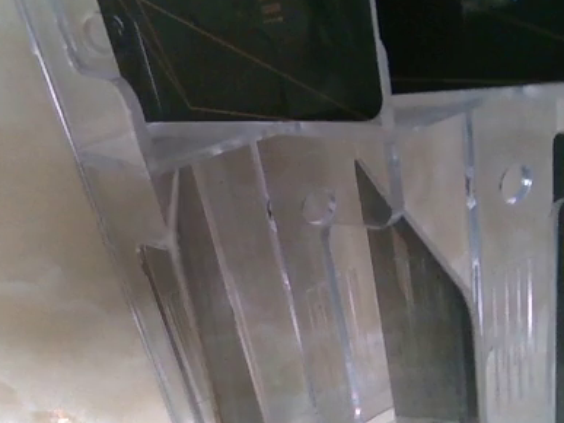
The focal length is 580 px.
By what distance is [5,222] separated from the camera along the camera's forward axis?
0.333ft

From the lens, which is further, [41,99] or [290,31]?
[41,99]

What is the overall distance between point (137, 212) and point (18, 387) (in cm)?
4.3

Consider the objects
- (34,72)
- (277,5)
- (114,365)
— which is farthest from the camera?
(114,365)

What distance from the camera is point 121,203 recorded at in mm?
112

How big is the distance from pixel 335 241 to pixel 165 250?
37 mm

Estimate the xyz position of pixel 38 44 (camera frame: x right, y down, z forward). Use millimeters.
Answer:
(-42, -29, 98)

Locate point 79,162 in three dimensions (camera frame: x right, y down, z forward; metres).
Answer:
(-0.038, -0.009, 0.106)

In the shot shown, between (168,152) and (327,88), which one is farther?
(168,152)

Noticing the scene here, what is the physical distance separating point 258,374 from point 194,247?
37 millimetres

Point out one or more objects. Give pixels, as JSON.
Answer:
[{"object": "clear rack", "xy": [312, 215]}]

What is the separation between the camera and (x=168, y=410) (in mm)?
129

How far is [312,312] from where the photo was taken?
0.435 ft

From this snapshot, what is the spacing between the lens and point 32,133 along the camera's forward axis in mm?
101

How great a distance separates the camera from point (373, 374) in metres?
0.138

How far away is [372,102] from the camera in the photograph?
0.236 ft

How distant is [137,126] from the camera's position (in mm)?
108
